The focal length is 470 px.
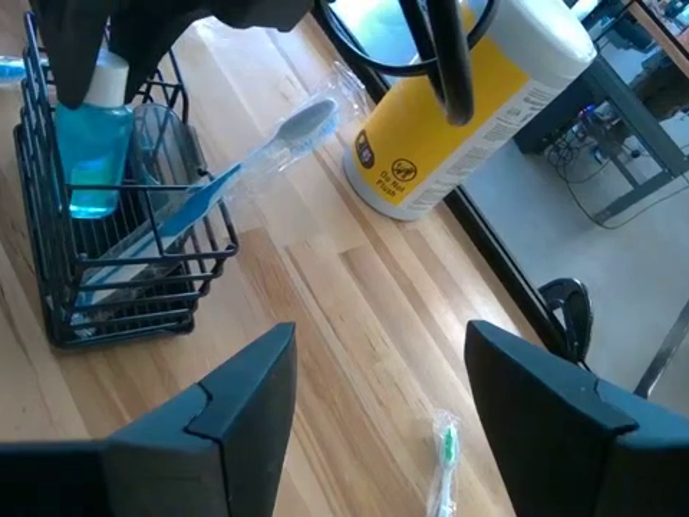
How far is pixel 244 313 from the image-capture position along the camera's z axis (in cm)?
31.9

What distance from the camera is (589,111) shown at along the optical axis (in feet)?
8.844

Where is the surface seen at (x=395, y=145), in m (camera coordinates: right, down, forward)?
(0.045, -0.099, 0.406)

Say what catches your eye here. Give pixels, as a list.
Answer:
- wrapped toothbrush (241, 164)

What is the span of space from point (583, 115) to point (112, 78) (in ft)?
10.000

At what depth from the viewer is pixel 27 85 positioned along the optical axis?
0.254 m

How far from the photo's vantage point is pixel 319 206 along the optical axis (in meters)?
0.414

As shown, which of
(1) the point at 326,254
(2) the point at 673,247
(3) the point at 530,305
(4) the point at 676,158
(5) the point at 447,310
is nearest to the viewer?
(1) the point at 326,254

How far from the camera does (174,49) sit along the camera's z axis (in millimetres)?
418

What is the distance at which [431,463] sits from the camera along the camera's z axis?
0.336m

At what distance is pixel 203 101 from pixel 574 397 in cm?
40.4

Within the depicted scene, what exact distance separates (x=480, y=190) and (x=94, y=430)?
7.389ft

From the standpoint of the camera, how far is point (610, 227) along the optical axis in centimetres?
284.6

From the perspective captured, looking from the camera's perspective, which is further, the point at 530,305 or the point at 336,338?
the point at 530,305

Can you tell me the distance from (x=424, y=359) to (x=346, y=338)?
75 mm

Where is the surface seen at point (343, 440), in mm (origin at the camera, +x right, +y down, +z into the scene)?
(0, 121, 309)

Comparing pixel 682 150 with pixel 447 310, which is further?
pixel 682 150

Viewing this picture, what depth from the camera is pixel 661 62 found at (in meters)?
2.593
